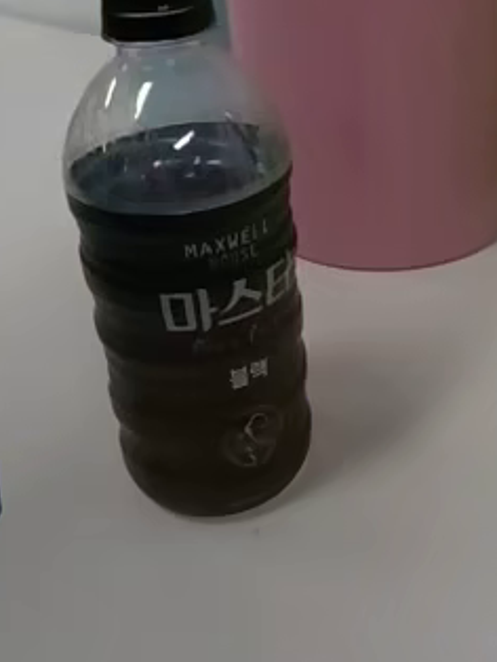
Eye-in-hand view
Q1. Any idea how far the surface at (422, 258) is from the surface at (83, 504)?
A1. 20.3 centimeters

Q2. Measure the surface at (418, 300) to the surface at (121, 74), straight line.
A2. 21.1 centimeters

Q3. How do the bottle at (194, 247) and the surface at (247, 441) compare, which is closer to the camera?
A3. the bottle at (194, 247)

